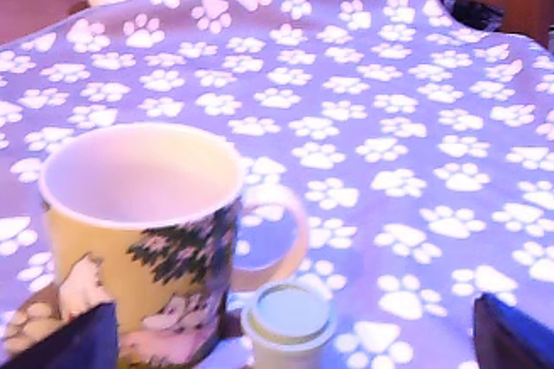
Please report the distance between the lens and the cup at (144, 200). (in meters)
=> 0.354 meters
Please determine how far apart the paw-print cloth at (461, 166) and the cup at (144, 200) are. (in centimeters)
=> 22.2 centimeters
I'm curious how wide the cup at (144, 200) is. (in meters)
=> 0.097 meters
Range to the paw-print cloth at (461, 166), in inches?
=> 19.0 inches
